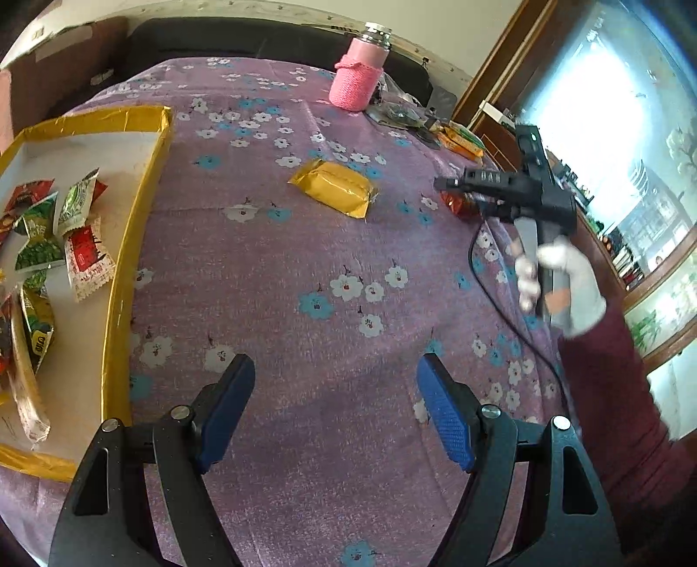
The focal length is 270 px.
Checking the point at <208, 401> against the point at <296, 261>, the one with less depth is the point at <208, 401>.
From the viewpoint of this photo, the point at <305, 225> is 22.2 centimetres away.
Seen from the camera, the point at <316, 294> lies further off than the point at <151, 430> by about 12.4 centimetres.
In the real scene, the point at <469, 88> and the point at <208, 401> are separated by 191.6 centimetres, point to point.
